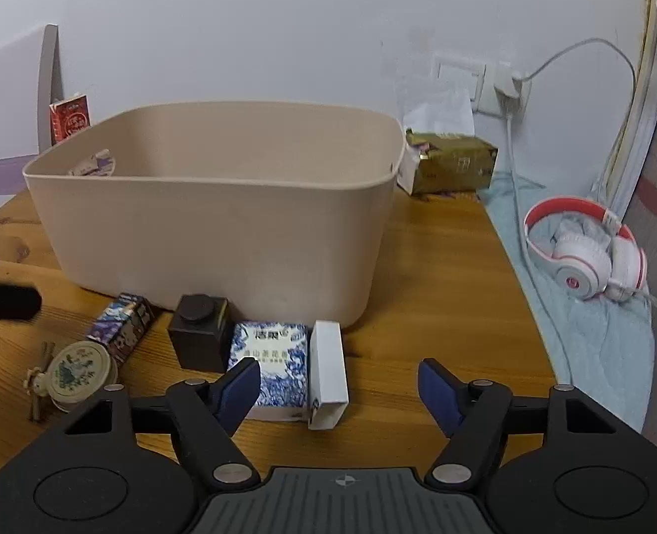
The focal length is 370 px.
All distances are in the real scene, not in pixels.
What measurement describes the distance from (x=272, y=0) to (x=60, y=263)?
1.713 ft

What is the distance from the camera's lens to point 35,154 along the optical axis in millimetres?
607

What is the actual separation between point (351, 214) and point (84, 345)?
0.647 ft

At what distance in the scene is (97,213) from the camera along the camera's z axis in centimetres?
20.7

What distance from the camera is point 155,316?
268 millimetres

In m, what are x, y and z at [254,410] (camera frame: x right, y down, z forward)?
(-0.042, 0.080, 0.194)

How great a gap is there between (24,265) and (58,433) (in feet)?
1.246

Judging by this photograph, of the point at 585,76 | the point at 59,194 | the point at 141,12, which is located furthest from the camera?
the point at 141,12

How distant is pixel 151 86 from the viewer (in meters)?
0.614

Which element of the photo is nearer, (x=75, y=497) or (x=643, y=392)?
(x=75, y=497)

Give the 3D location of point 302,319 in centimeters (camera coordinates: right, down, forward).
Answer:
(-1.7, 3.4, 24.2)

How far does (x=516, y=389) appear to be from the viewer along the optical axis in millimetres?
225

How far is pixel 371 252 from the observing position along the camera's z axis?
222 mm

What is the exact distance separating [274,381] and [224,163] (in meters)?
0.274

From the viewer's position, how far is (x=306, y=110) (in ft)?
1.139

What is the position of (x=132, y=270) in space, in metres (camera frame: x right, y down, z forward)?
(-0.139, 0.001, 0.238)

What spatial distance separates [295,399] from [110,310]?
0.154 m

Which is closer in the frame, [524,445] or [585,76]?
[524,445]

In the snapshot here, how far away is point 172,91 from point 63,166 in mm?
428

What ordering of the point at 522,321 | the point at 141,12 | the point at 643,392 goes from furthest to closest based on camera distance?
the point at 141,12 → the point at 643,392 → the point at 522,321

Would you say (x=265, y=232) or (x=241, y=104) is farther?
(x=241, y=104)

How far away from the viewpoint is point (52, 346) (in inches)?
8.29

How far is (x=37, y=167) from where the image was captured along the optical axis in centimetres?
23.5
